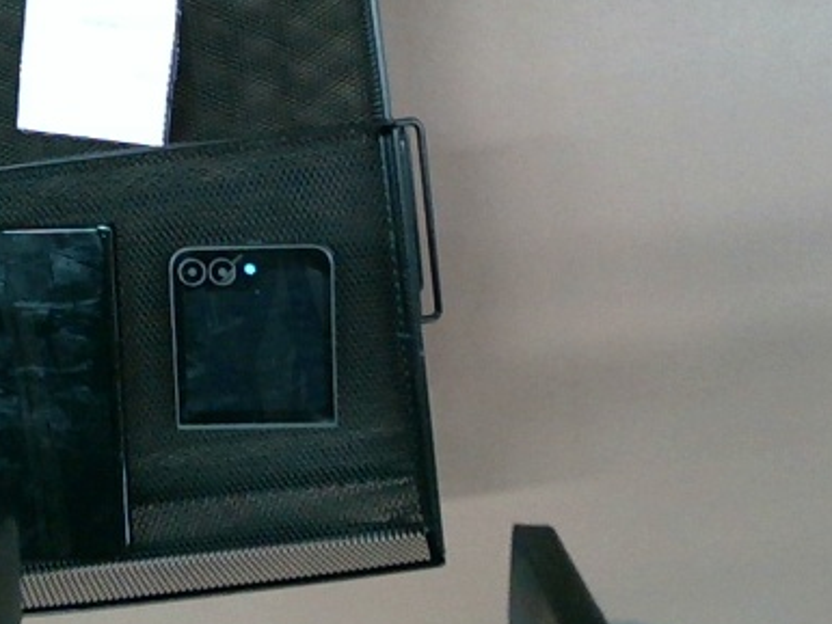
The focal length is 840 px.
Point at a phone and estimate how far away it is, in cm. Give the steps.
Position in the image: (251, 303)
Endpoints: (252, 247), (252, 426)
Apparent size = 426 - 247 = 179 px
Real size ≈ 8.1 cm
Depth = focal length · real size / apparent size = 840 · 8.1 / 179 = 38.0 cm
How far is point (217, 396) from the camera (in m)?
0.372
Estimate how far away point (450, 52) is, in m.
0.487
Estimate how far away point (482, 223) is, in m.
0.501
